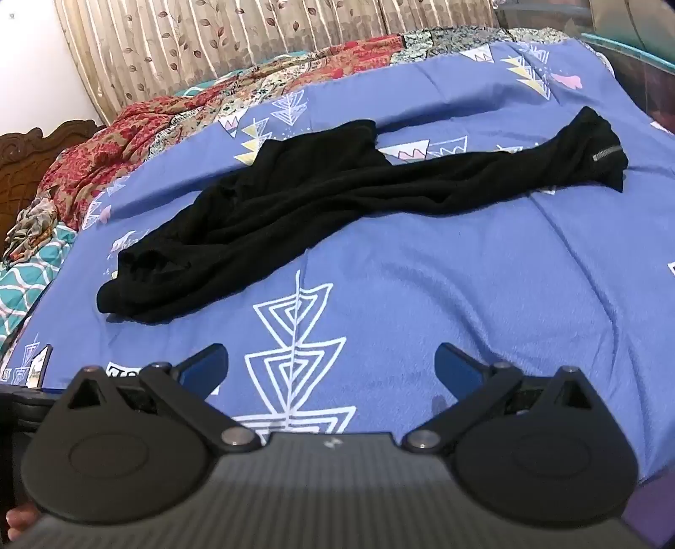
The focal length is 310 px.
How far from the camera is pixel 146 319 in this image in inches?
12.60

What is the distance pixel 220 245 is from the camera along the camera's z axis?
341 millimetres

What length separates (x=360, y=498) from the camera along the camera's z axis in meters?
0.041

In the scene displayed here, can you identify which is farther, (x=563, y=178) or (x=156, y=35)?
(x=156, y=35)

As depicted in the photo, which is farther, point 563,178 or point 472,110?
point 472,110

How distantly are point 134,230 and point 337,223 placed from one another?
1.604 ft

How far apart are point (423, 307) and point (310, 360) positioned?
9.2cm

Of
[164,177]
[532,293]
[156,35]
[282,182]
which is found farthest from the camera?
[156,35]

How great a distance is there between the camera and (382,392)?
190 millimetres

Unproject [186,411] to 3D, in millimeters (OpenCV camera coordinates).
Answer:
(-35, 33, 64)

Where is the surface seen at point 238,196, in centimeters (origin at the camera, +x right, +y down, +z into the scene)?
(-12.1, -9.9, 38.3)

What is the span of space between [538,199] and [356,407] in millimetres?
266

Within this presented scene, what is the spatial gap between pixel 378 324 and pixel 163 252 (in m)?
0.275

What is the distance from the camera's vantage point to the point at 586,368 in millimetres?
144

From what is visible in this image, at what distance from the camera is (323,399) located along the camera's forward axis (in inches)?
7.86

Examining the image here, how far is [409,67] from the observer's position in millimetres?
530

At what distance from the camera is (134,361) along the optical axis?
28.3 cm

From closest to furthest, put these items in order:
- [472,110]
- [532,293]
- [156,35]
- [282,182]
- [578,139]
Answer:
1. [532,293]
2. [578,139]
3. [282,182]
4. [472,110]
5. [156,35]

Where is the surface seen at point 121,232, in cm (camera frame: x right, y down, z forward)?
(-48.1, -9.3, 59.6)

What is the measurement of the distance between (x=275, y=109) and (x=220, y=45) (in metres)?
0.815

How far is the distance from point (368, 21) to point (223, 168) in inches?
38.41

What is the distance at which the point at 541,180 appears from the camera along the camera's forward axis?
0.271m

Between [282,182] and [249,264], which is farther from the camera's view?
[282,182]
